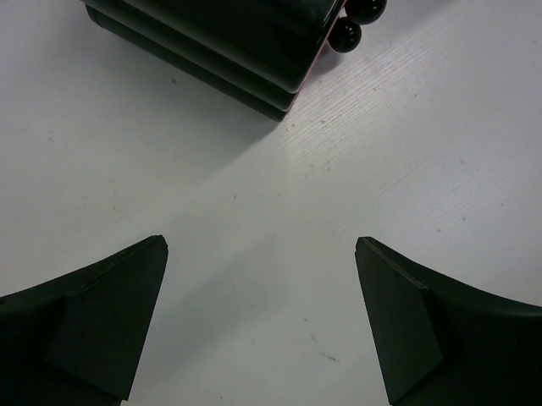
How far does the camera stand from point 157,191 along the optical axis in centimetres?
34.0

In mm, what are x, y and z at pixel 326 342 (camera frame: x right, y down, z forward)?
(58, 155, 359)

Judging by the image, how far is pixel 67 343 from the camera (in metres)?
0.078

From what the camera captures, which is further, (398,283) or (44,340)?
(398,283)

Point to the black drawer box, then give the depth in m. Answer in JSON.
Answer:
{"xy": [229, 42], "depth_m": 0.179}

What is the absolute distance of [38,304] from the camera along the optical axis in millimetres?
70

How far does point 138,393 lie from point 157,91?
0.323 metres

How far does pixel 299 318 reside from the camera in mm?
355

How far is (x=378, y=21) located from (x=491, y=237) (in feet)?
0.849

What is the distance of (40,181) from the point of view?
334mm

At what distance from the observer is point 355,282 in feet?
1.164

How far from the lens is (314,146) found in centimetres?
34.2

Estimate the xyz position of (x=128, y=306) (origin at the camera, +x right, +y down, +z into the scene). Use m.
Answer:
(-0.049, 0.036, 0.111)

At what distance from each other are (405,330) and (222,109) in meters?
0.289

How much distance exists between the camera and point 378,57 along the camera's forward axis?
0.338 meters

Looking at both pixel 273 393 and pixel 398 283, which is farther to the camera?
pixel 273 393

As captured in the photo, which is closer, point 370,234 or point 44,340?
point 44,340

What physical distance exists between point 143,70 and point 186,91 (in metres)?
0.047
